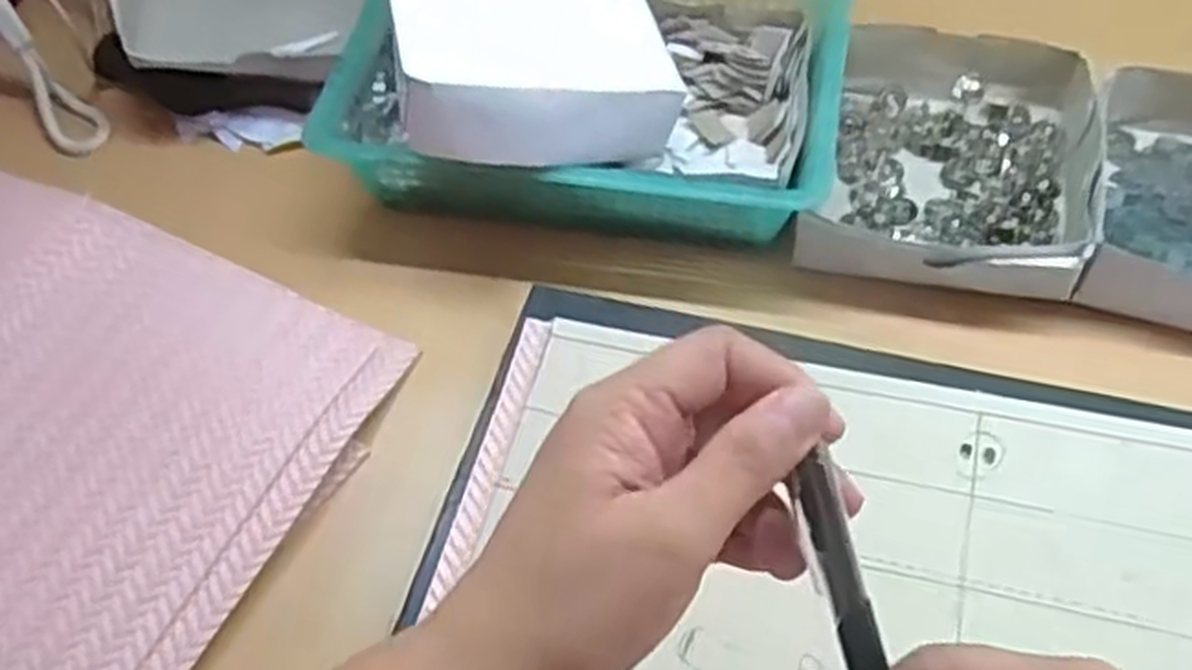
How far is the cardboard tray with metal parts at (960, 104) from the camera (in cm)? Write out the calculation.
Endpoints: (799, 216), (1090, 255)
Real size ≈ 14.6 cm
Size in pixels = √((1090 - 799)² + (255 - 216)²) = 294 px
Focal length ≈ 1040 px
Depth = focal length × real size / size in pixels = 1040 × 14.6 / 294 = 51.6 cm
